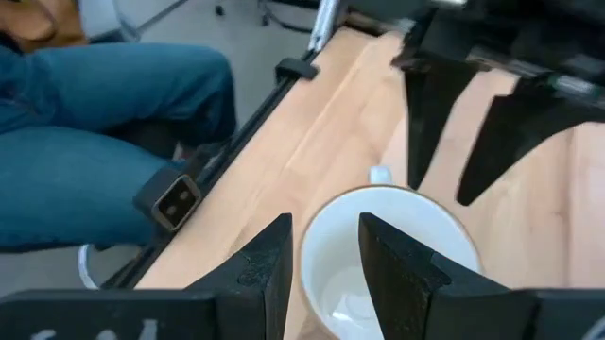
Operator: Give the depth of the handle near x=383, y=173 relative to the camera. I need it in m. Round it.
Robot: 0.33
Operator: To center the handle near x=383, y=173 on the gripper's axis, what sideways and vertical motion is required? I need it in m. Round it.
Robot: right 0.08; down 0.06
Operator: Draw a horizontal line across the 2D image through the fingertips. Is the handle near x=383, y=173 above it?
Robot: yes
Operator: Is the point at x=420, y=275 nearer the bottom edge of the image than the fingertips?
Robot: yes
